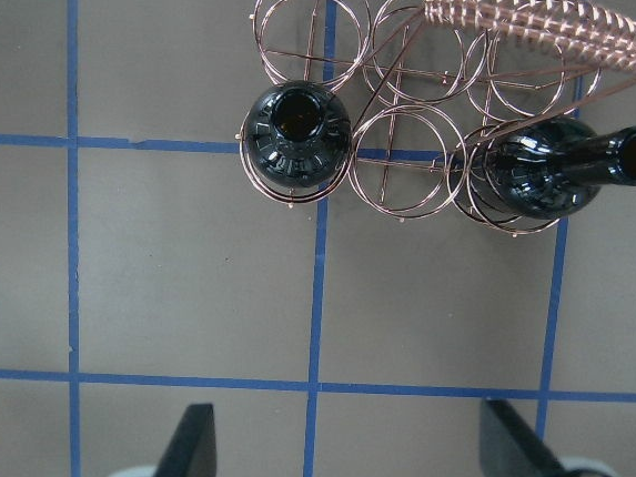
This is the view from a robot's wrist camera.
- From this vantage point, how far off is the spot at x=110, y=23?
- Looks like 473 millimeters.
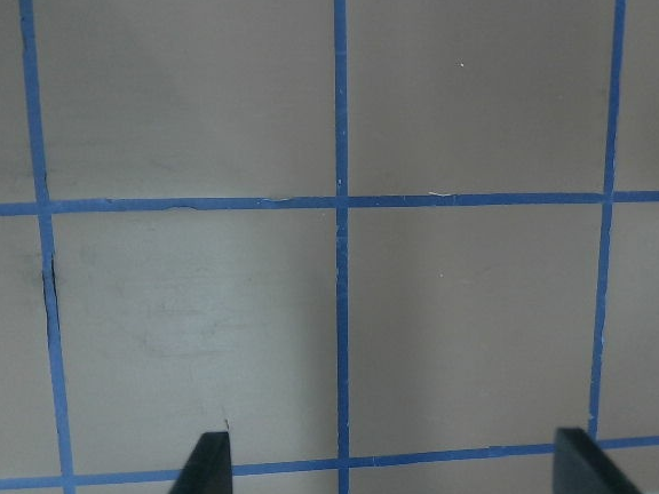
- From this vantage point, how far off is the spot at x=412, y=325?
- Looks like 471 millimeters.
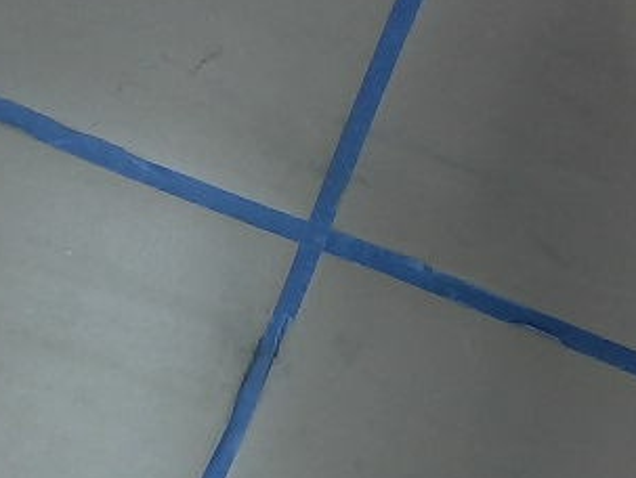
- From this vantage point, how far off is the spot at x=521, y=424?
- Looks like 433 millimeters.
